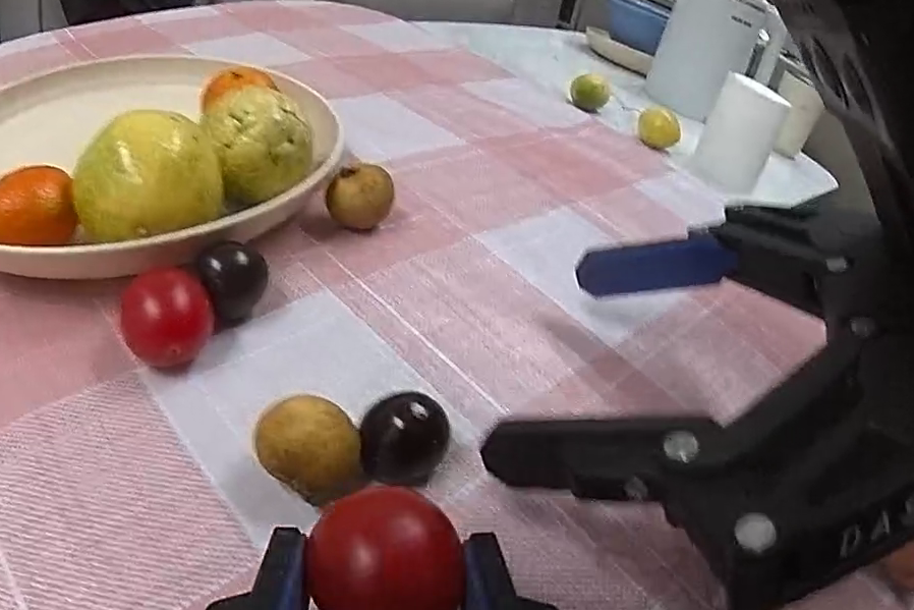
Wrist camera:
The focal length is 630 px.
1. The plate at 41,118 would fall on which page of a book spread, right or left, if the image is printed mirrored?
right
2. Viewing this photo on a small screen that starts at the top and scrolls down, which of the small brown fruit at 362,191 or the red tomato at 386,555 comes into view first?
the small brown fruit
